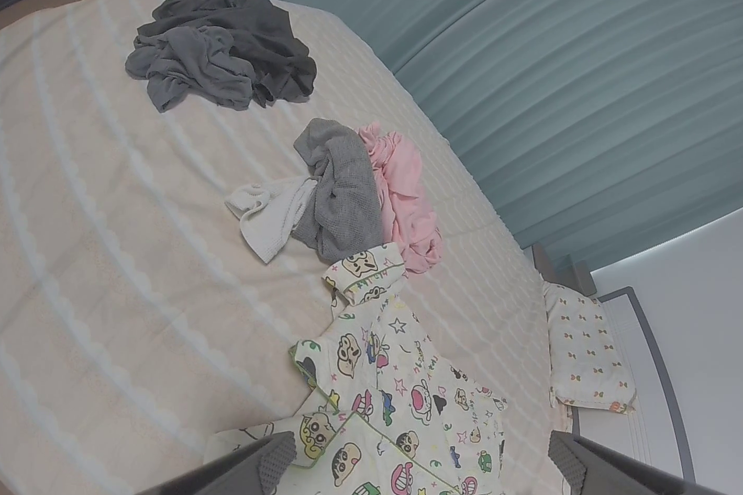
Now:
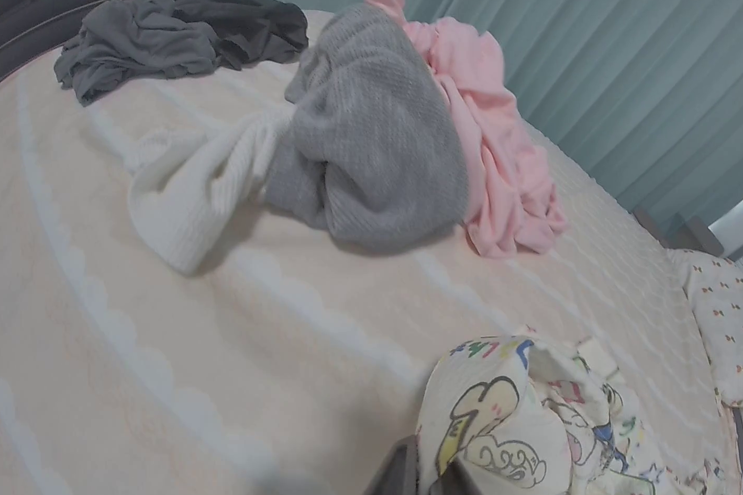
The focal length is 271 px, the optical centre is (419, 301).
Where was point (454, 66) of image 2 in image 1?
[392, 176]
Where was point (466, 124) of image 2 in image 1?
[388, 213]
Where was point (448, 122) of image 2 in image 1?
[378, 217]
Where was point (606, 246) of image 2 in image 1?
[475, 273]
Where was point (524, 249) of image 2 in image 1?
[408, 270]
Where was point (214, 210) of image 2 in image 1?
[282, 240]
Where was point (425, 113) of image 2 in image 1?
[369, 215]
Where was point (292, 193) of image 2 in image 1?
[306, 233]
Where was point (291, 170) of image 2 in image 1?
[308, 224]
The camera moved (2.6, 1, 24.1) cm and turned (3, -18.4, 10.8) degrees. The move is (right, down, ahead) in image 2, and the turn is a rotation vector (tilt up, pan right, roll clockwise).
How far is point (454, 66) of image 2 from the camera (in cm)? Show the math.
In image 1: (392, 176)
Lens distortion: too large to triangulate
Estimated depth ≈ 17.3 cm
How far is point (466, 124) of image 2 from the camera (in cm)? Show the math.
In image 1: (388, 213)
Lens distortion: too large to triangulate
Estimated depth ≈ 16.9 cm
